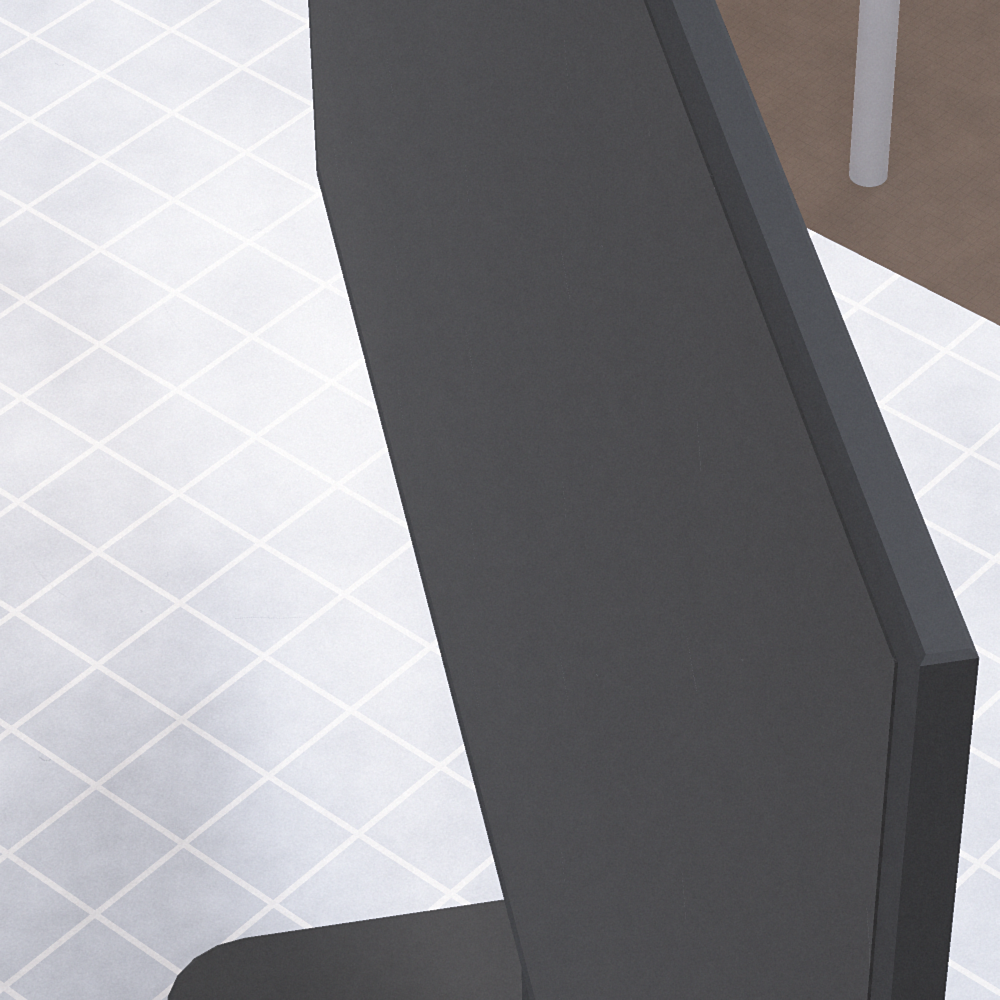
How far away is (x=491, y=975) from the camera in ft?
3.695

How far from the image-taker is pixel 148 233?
4.575ft

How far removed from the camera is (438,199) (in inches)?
36.52

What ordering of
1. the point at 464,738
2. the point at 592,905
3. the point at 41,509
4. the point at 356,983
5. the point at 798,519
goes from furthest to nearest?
the point at 41,509
the point at 356,983
the point at 464,738
the point at 592,905
the point at 798,519

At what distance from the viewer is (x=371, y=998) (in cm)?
112.0

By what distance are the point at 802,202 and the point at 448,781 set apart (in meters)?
1.738

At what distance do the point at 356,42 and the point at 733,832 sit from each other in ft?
1.418

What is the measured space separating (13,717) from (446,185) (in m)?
0.364

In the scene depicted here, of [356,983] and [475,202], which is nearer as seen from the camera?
[475,202]

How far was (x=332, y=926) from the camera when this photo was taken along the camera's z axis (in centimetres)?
114.1

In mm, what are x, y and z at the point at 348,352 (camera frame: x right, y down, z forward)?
(-51, -50, 1345)

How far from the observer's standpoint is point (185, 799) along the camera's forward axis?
119.2 cm

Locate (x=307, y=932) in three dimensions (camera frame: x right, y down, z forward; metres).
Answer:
(-0.055, 0.123, 1.139)

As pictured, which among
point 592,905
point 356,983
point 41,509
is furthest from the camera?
point 41,509

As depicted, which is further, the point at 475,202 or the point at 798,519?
the point at 475,202

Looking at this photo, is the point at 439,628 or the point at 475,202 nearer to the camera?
the point at 475,202

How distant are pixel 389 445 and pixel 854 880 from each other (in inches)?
21.35

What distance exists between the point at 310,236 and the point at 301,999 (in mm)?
358

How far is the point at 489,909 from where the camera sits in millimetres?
1145

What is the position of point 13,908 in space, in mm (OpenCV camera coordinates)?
(-141, 119, 1160)

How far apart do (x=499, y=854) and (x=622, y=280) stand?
308mm

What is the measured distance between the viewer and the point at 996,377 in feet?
4.374

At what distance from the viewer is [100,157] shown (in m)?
1.427
